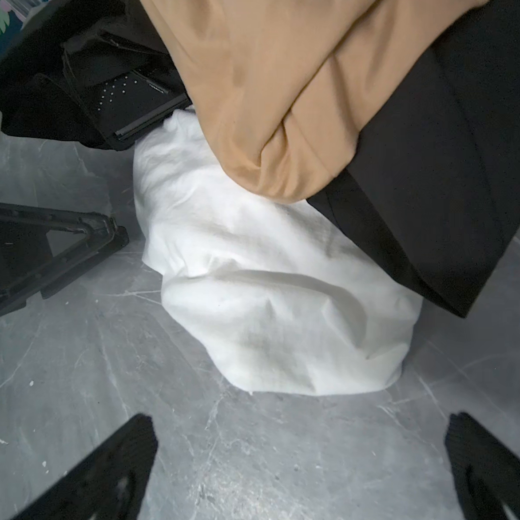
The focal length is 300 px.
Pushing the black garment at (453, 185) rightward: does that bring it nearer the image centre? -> no
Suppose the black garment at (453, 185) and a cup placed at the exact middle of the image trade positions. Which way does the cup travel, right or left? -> right
